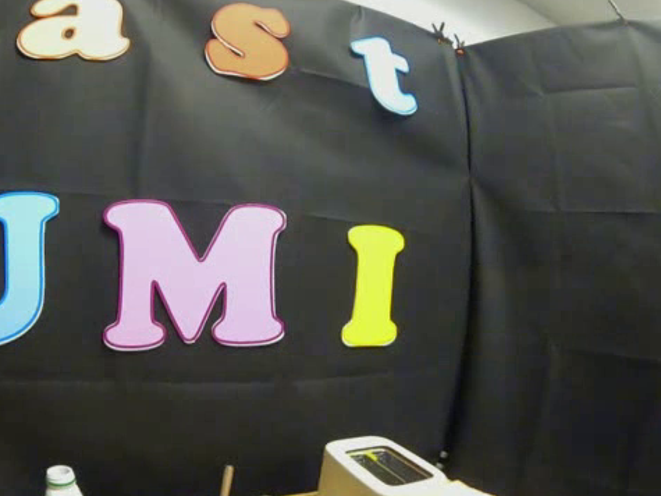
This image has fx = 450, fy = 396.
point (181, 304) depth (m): 0.774
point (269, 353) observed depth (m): 0.844
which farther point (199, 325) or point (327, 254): point (327, 254)
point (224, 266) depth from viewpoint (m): 0.827
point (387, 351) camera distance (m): 0.979
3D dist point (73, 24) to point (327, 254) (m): 0.796
